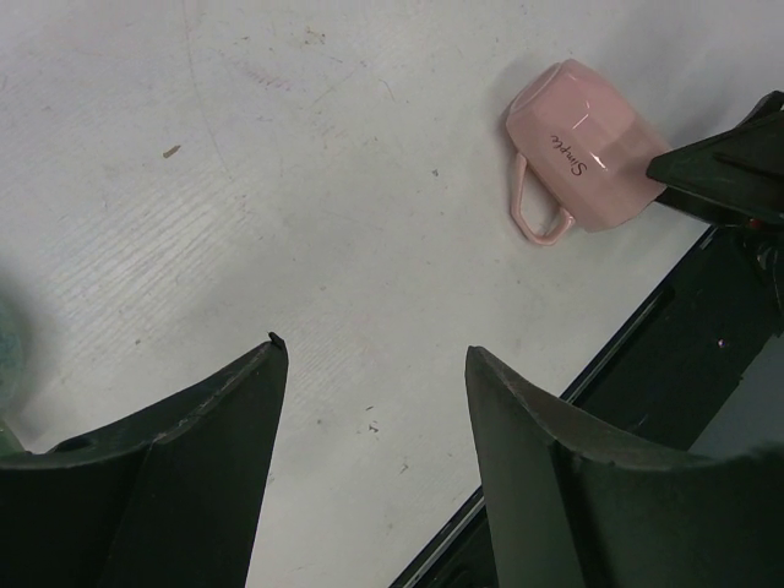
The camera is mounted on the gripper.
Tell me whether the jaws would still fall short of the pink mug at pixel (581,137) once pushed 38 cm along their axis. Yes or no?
no
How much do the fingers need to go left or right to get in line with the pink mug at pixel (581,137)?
right by 13.5 cm
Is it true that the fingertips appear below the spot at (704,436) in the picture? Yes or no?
no
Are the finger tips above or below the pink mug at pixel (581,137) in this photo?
below
